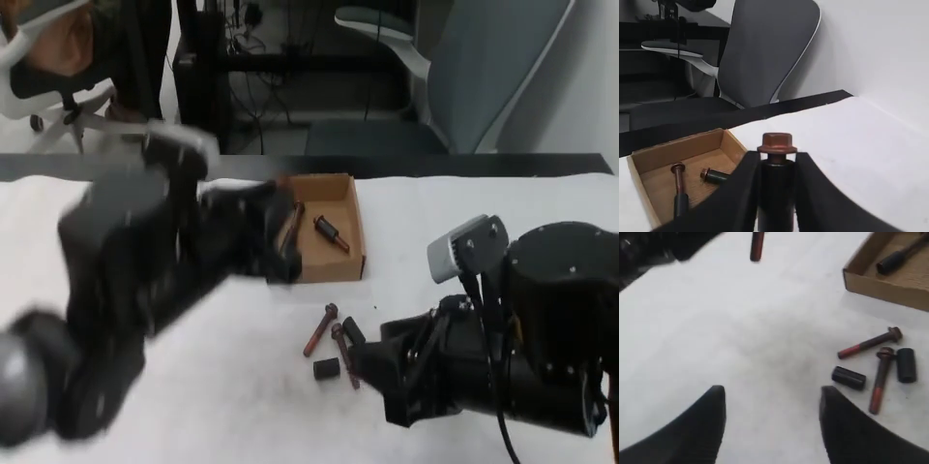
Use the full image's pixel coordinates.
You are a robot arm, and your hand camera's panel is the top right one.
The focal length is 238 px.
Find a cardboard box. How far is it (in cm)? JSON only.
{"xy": [640, 162], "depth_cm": 35.2}
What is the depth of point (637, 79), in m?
1.967
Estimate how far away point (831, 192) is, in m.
0.081
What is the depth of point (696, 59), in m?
1.158
